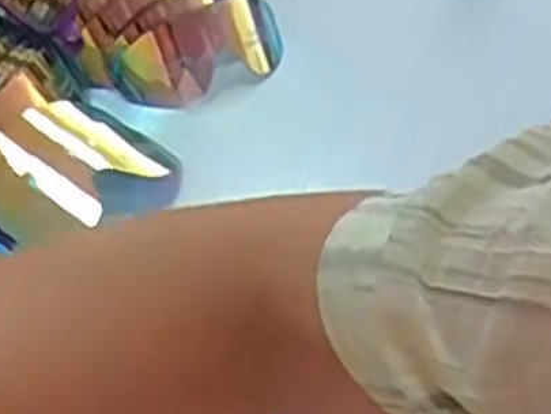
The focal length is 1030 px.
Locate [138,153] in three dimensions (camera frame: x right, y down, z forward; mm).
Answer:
(-79, -31, 595)

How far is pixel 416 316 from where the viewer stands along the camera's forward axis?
0.289 m

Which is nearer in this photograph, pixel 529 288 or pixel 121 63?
pixel 529 288

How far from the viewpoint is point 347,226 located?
326 mm

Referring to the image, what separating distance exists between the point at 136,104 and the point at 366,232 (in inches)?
14.18

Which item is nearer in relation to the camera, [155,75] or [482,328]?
[482,328]

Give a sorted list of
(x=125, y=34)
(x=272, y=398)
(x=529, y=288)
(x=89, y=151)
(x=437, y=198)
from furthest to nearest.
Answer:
(x=125, y=34)
(x=89, y=151)
(x=272, y=398)
(x=437, y=198)
(x=529, y=288)

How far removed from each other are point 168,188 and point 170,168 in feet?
0.060

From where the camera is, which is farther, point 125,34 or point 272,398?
point 125,34

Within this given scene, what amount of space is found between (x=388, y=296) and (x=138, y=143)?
337 millimetres

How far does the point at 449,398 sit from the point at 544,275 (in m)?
0.049

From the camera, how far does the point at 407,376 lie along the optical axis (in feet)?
0.961

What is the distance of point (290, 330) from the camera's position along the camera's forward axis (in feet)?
1.066

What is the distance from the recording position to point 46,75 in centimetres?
61.7

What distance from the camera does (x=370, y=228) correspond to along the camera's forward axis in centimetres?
32.0

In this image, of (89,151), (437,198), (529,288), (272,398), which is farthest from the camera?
(89,151)

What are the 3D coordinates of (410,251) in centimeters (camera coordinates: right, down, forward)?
(3.9, 1.3, 29.4)

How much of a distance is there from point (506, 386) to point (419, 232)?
0.164 feet

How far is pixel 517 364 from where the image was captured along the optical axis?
10.73 inches

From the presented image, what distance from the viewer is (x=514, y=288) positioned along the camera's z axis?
27.1 cm

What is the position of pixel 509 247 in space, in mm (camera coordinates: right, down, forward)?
(64, 11, 279)

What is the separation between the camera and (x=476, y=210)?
29.5 centimetres

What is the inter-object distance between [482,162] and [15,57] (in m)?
0.381
